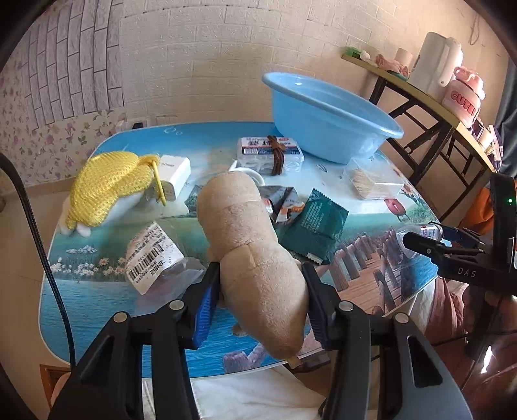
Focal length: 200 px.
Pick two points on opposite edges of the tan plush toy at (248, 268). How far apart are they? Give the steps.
Physical size ≈ 3.8 cm
Opposite edges: (220, 283), (285, 250)
Size in the image = √((285 − 220)² + (283 − 250)²) = 73 px
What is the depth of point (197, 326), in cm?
6.5
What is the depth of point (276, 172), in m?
0.236
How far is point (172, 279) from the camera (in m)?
0.132
